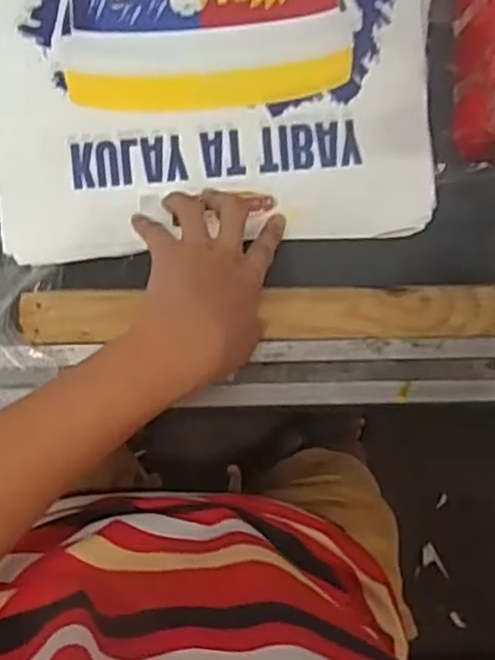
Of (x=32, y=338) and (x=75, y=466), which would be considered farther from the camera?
(x=32, y=338)

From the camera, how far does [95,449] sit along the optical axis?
38.9cm

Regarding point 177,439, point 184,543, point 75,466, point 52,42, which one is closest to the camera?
point 75,466

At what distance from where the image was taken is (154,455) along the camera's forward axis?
4.459ft

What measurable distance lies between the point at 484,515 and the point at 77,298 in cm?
119.4

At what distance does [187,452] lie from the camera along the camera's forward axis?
1352mm

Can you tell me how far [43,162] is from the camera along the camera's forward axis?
0.538 meters

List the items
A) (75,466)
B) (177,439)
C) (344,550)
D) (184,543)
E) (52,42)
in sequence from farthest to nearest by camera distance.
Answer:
(177,439)
(344,550)
(52,42)
(184,543)
(75,466)

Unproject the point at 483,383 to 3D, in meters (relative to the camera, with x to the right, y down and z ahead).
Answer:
(0.177, 0.041, 0.601)

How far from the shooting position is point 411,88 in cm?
58.2

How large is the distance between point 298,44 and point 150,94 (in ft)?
0.386

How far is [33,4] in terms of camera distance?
1.738 feet

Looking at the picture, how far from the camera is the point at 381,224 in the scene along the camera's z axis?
58.6 centimetres

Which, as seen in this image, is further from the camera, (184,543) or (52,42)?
(52,42)

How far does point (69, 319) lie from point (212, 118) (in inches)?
7.37

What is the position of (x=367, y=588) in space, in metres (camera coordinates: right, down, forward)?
(0.090, 0.200, 0.593)

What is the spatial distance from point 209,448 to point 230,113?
2.856 ft

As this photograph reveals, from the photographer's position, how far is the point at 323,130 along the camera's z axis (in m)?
0.575

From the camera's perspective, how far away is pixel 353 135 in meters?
0.580

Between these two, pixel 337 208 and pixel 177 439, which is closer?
pixel 337 208

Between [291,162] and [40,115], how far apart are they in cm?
19.3

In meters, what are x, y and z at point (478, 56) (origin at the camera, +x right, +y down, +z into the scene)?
(0.164, -0.199, 0.566)

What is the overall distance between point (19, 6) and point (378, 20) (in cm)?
26.8
